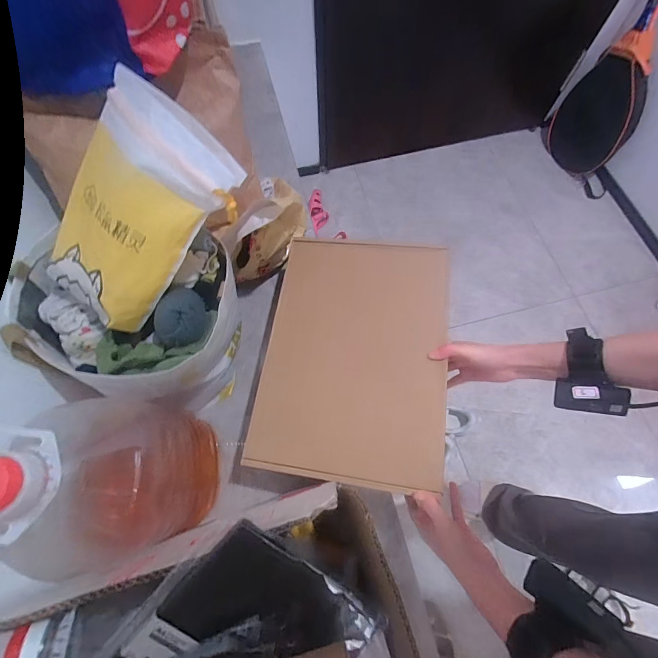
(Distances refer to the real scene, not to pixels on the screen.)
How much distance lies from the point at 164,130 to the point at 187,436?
35.8 centimetres

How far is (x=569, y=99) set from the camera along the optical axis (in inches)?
54.92

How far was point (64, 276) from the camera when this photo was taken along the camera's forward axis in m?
0.413

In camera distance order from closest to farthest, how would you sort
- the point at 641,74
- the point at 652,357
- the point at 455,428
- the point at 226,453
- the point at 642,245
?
1. the point at 652,357
2. the point at 226,453
3. the point at 455,428
4. the point at 641,74
5. the point at 642,245

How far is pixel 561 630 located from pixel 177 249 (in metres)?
0.528

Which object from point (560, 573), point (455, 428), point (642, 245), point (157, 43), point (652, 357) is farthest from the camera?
point (642, 245)

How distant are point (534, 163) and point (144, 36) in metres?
1.562

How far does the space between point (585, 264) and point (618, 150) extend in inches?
18.87

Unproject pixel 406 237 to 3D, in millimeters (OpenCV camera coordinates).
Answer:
(324, -381, 1407)

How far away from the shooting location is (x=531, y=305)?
1217 mm

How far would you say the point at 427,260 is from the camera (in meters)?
0.563

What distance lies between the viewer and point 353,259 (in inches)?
22.68

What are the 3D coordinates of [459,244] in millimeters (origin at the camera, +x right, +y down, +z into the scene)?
(495, -320, 1286)

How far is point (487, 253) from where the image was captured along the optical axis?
4.202 ft

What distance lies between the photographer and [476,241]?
1.293m

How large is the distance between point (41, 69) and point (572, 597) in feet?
2.631

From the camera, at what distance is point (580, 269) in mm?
1291

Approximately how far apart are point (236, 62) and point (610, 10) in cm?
134.5

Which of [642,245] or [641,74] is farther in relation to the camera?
[642,245]

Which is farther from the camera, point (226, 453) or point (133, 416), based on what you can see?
point (226, 453)

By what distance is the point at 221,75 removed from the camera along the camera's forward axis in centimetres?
49.3

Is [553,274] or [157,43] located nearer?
[157,43]

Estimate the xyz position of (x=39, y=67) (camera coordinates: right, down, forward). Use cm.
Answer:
(-34.5, -31.2, 40.3)
